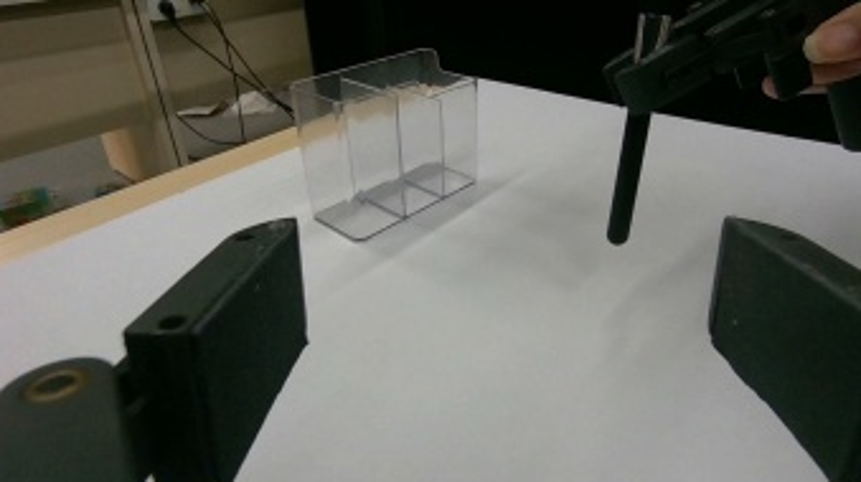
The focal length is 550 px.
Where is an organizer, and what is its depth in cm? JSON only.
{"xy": [387, 110], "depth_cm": 35.6}
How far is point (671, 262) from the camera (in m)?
0.36
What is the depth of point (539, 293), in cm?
33.2
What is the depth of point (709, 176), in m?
0.46
